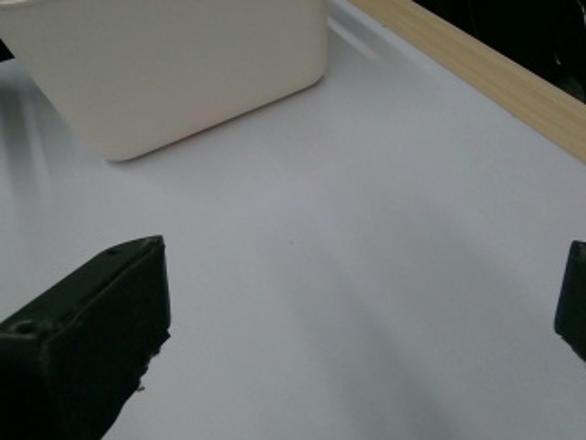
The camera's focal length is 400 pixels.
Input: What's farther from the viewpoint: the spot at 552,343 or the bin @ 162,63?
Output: the bin @ 162,63
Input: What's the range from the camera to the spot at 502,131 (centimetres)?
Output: 34.9 cm
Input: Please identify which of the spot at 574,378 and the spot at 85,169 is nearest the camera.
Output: the spot at 574,378
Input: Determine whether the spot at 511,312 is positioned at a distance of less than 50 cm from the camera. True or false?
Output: true
